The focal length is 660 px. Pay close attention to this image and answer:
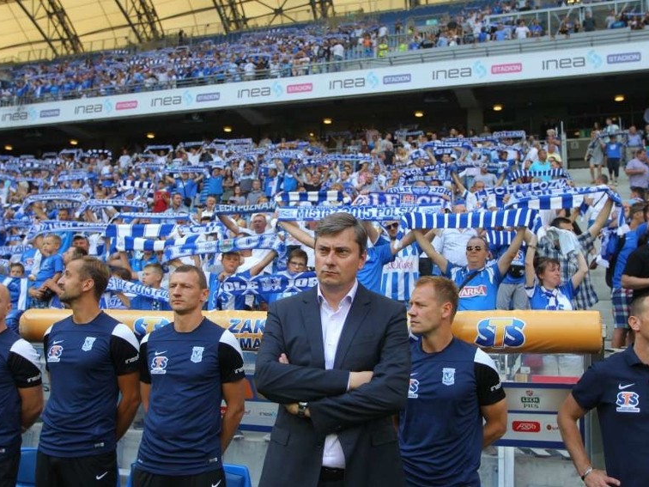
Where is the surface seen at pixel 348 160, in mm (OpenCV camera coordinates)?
(676, -2388, 18832)

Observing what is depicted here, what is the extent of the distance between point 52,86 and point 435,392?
1296 inches

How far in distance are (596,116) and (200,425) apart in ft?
93.2

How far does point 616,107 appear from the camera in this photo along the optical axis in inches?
1110

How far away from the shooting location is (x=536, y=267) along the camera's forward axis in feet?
20.4

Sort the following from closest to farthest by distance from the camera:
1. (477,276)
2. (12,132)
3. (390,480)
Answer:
(390,480) → (477,276) → (12,132)

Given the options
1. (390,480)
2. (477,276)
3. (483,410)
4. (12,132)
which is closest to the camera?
(390,480)

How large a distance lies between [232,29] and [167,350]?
3816 centimetres

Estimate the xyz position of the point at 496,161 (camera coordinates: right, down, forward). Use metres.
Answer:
(4.37, -2.07, 16.70)

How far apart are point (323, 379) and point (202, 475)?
1469 millimetres

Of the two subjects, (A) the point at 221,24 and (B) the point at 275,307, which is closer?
(B) the point at 275,307

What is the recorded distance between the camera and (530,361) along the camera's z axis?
13.2ft

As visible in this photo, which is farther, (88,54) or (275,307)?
(88,54)

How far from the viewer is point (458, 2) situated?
3419 centimetres

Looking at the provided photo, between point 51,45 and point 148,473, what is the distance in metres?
44.1

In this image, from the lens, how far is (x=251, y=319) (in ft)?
14.9

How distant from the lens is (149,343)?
12.7ft

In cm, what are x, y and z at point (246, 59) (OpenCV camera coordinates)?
(-356, -841, 3004)

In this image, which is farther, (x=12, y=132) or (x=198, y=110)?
(x=12, y=132)

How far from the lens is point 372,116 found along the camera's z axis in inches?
1231

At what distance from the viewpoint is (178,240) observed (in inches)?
326

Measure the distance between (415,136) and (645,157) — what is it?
1279 cm

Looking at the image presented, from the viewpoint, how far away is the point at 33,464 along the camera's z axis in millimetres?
4692
